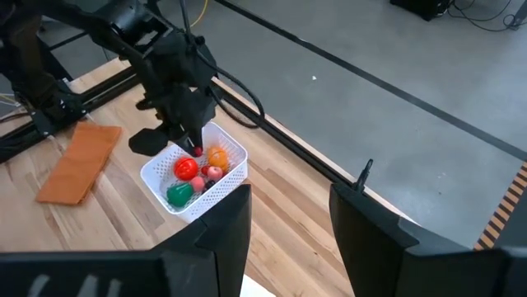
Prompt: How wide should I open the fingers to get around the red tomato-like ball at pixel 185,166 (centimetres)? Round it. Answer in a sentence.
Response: The width of the red tomato-like ball at pixel 185,166 is 5 cm.

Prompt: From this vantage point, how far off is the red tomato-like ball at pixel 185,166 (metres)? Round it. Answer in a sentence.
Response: The distance between the lens and the red tomato-like ball at pixel 185,166 is 0.60 m.

